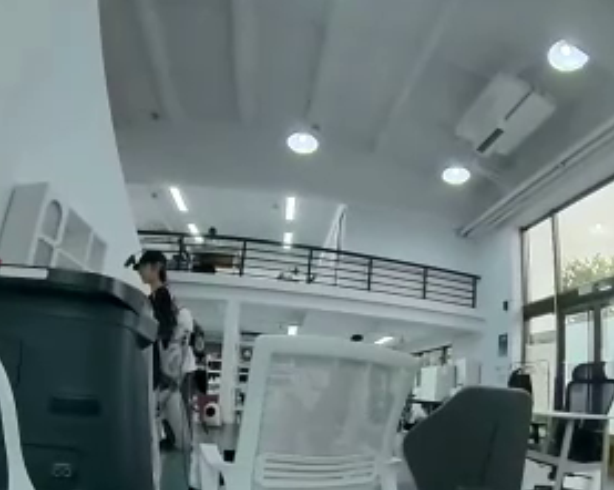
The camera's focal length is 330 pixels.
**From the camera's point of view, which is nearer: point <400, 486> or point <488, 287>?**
Point <400, 486>.

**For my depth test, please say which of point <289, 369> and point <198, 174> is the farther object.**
Point <198, 174> is the farther one.

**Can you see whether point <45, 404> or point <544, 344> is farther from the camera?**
Point <544, 344> is farther.

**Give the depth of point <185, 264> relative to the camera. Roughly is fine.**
It's 6.0 metres away.

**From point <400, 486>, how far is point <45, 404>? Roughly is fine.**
It comes to 1.0 metres.

